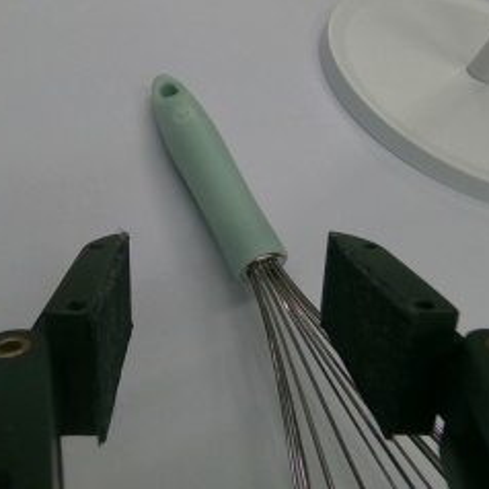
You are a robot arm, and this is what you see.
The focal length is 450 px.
**Question:** From where this photo was taken, how far away is the green handle seen at 245,237, in cm?
**Answer:** 16.9 cm

**Question:** For a 4.8 cm opening, is the green handle seen at 245,237 narrow enough?
**Answer:** yes

